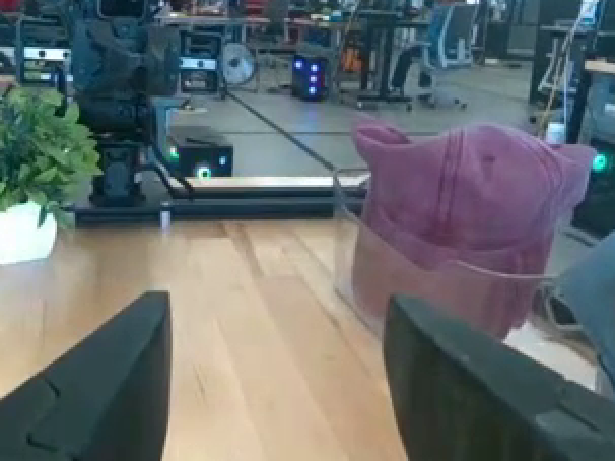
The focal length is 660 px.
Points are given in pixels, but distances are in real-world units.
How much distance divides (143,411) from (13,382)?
0.386 metres

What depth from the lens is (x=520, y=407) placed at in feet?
0.240

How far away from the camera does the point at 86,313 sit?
0.519m

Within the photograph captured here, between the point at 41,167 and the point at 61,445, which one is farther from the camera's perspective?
the point at 41,167

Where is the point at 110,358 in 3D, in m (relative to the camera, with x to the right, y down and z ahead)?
(-0.024, 0.015, 0.077)

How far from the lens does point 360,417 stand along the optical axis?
0.429m

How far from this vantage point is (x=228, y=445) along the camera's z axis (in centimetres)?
38.5

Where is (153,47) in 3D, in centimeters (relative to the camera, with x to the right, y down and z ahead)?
(-14.2, -16.8, 59.2)

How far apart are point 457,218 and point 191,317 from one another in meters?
0.224

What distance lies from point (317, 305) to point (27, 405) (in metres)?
0.520

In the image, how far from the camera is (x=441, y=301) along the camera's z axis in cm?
53.4

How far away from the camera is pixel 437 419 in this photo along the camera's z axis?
90 mm

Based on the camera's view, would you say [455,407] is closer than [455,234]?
Yes

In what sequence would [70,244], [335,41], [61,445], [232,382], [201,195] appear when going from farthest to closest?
[335,41], [201,195], [70,244], [232,382], [61,445]

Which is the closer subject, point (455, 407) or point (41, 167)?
point (455, 407)

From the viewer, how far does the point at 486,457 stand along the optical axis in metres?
0.079

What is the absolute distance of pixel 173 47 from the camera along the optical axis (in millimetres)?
622

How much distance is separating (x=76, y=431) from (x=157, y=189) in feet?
2.450

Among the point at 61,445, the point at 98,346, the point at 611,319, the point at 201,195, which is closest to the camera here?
the point at 61,445

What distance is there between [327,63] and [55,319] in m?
4.974

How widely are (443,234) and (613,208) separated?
345.1cm

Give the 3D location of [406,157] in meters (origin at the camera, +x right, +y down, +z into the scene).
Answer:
(0.076, -0.058, 0.541)

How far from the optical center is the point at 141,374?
0.081 meters
